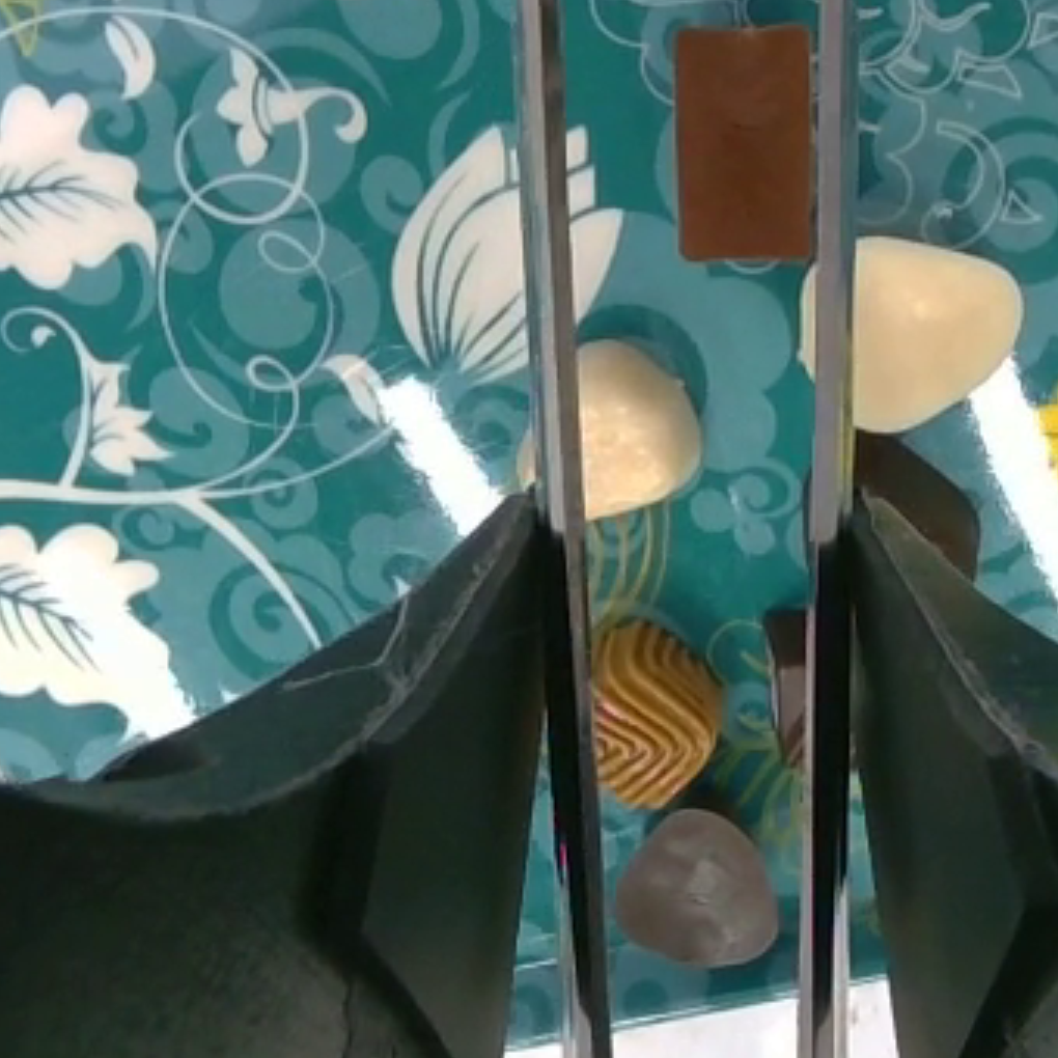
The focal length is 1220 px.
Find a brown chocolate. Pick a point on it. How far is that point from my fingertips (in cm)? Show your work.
Where the fingertips would meet: at (694, 527), depth ≈ 14.9 cm
Brown chocolate: at (739, 76), depth ≈ 18.3 cm
Forward = object depth - fingertip depth = 18.3 - 14.9 = 3.4 cm
Right of the fingertips ≈ 0.6 cm
Down from the fingertips ≈ -6.3 cm
Distance = sqrt(forward^2 + right^2 + down^2) = sqrt(3.4^2 + 0.6^2 + (-6.3)^2) = 7.2 cm
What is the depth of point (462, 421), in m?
0.220
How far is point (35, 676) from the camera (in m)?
0.244
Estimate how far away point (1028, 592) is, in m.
0.221
